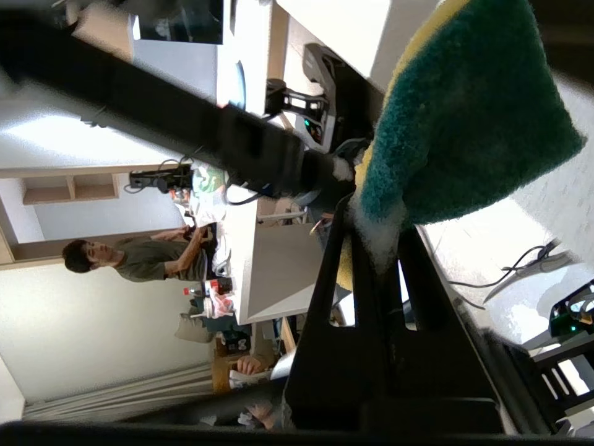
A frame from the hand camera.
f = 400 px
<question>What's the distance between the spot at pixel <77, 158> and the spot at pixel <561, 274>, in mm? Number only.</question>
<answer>3248</answer>
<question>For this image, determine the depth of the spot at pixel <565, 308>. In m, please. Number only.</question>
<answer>0.902</answer>
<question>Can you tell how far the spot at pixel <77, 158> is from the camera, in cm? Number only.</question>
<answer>313.6</answer>
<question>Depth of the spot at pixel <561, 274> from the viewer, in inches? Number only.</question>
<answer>35.6</answer>
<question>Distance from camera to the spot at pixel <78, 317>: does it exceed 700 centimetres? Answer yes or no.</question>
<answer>No</answer>
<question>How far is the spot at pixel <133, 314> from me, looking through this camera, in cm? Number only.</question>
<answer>393.6</answer>
